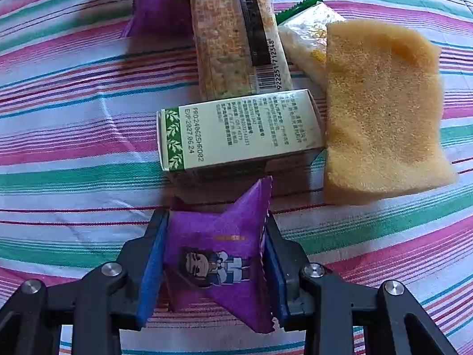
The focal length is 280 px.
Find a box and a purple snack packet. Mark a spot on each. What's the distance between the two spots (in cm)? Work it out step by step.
Box: at (258, 133), depth ≈ 11.5 cm
Purple snack packet: at (162, 0), depth ≈ 15.6 cm
Difference in the image plane ≈ 10.1 cm
Depth difference = 15.6 - 11.5 = 4.1 cm
Total distance = sqrt(difference in the image plane^2 + depth difference^2) = sqrt(10.1^2 + 4.1^2) = 10.9 cm
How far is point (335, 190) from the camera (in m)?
0.09
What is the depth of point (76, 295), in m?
0.07
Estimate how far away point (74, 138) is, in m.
0.16
